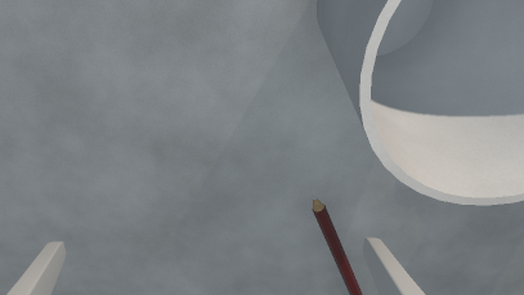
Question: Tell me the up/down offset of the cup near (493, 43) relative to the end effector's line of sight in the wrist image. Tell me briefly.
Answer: Moving 5.6cm up aligns it.

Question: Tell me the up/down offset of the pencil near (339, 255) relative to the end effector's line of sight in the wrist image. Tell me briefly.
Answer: Moving 11.3cm down aligns it.

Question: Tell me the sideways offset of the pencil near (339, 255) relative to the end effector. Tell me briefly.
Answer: That's 9.0cm right.

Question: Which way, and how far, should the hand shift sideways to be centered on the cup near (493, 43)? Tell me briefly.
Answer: Close to 12.1cm right.

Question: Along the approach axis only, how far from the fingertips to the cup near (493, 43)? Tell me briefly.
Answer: Close to 5.8cm.

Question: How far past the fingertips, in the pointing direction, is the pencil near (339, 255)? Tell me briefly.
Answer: Something like 10.2cm.

